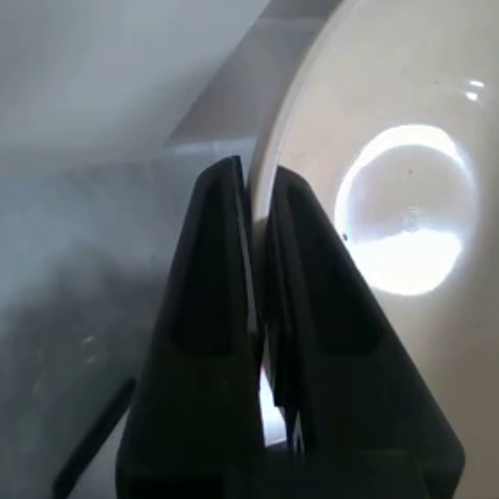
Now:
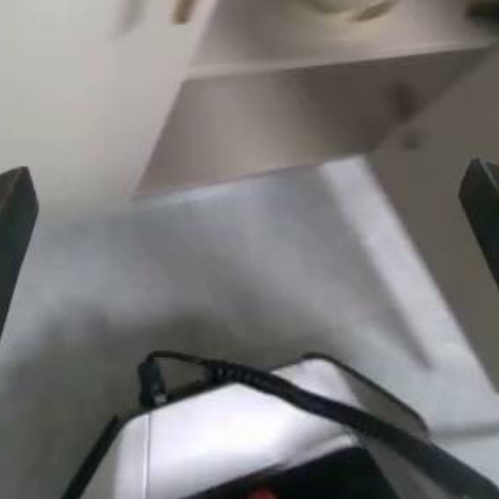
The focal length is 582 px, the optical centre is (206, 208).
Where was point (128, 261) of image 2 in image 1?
[145, 211]
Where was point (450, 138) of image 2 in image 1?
out of view
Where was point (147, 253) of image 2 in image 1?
[165, 206]
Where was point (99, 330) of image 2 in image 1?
[111, 281]
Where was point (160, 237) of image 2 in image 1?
[179, 190]
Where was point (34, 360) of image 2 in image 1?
[42, 306]
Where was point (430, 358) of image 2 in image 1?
hidden
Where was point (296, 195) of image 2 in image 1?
hidden
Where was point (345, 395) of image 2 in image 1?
hidden
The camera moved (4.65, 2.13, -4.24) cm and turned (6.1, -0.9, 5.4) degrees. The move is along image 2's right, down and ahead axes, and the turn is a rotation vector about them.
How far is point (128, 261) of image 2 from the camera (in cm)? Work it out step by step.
In image 1: (145, 211)
Lens distortion: small
With the camera's turn undone = (145, 211) rotated by (-6.1, 0.9, -5.4) degrees = (157, 278)
Parallax in x = 157 - 128 = 29 px
Pixels from centre = 157 - 206 = -49 px
Depth = (focal length * move right - pixels from centre * move ahead) / parallax = (582 * 4.65 - (-49) * (-4.24)) / 29 = (2706.3 - 207.76) / 29 = 2498.54 / 29 = 86.2 cm
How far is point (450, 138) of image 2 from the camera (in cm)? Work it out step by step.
In image 1: out of view, so can't triangulate
Depth: about 72.7 cm
